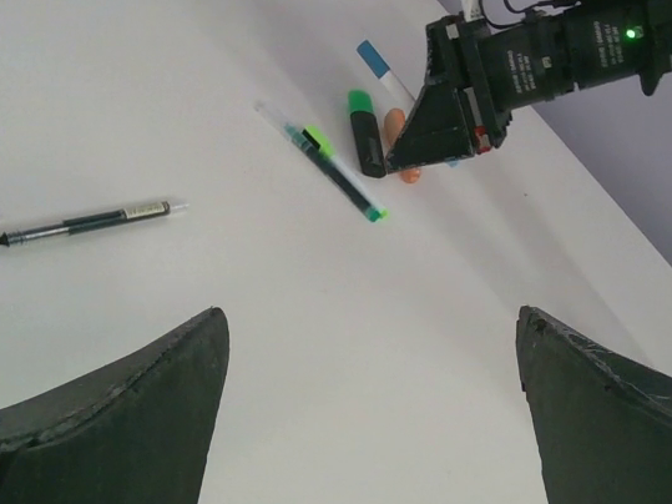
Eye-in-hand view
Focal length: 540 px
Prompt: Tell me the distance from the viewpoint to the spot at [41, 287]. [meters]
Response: I'd estimate 0.31 meters.

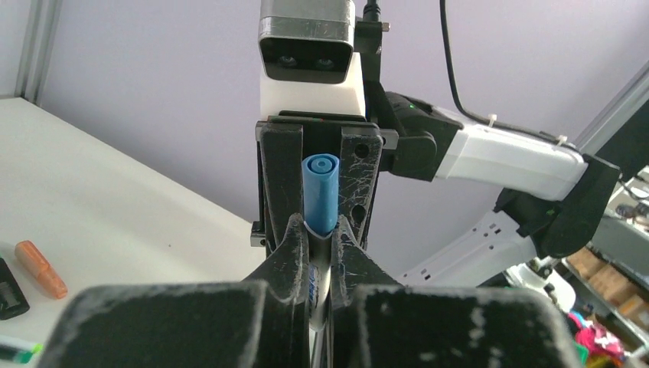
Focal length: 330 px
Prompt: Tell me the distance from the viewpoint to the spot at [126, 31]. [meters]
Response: I'd estimate 0.64 meters.

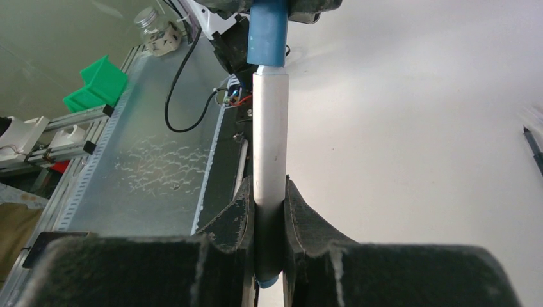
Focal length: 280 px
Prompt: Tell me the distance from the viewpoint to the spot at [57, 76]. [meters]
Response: I'd estimate 1.74 meters.

